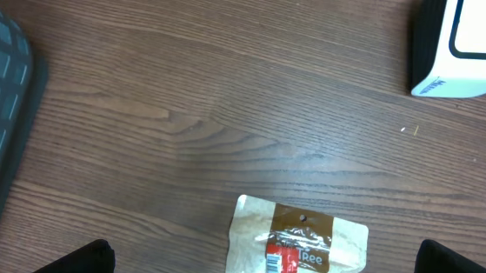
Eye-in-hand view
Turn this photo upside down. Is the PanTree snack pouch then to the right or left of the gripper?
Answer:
Left.
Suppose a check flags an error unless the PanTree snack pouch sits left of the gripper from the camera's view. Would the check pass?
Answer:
No.
